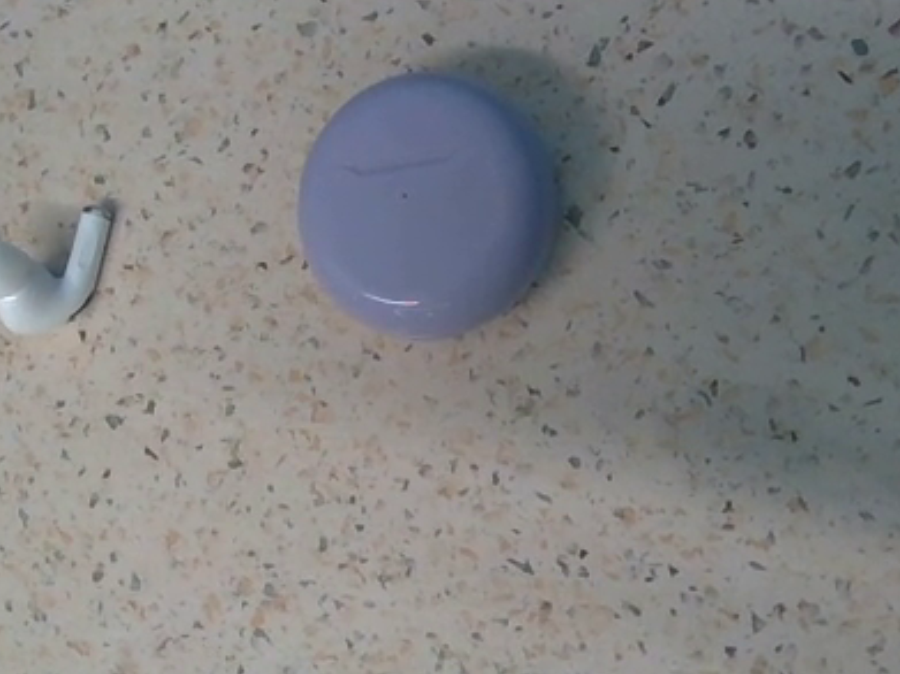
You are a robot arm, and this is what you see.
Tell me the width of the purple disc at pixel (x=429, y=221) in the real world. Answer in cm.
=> 4.7 centimetres
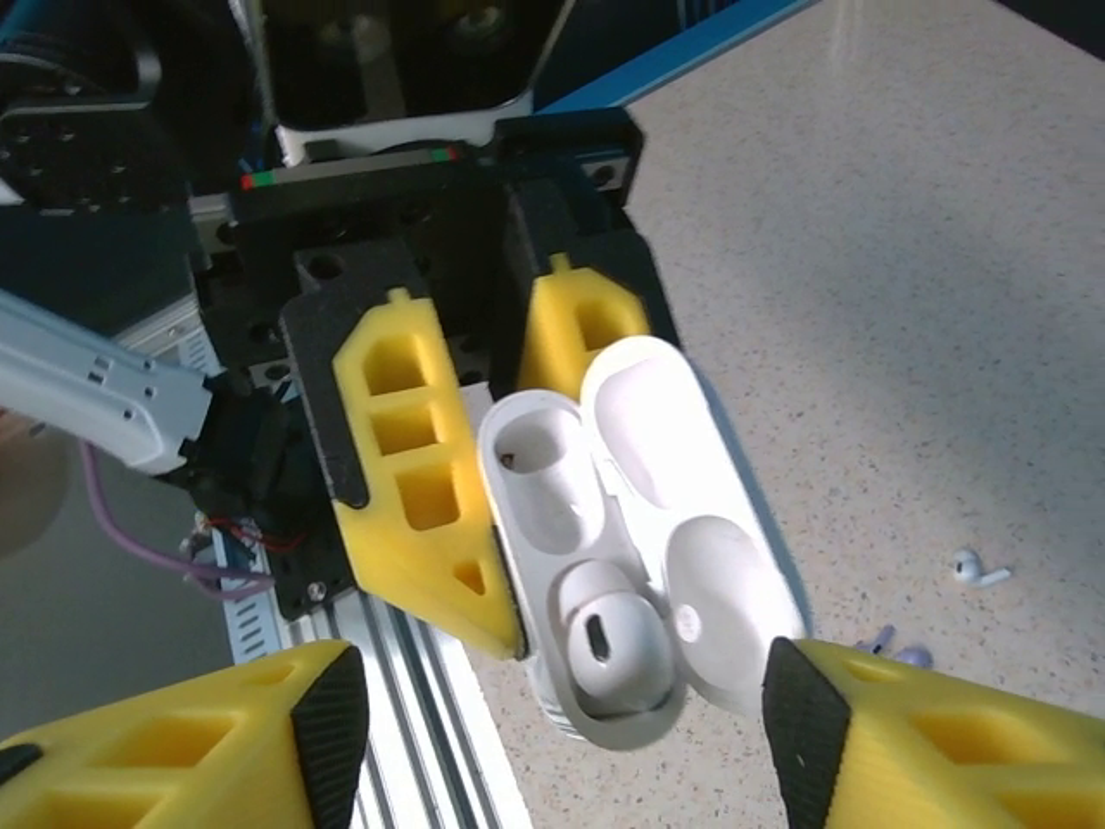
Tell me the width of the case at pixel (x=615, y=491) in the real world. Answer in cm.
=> 4.0 centimetres
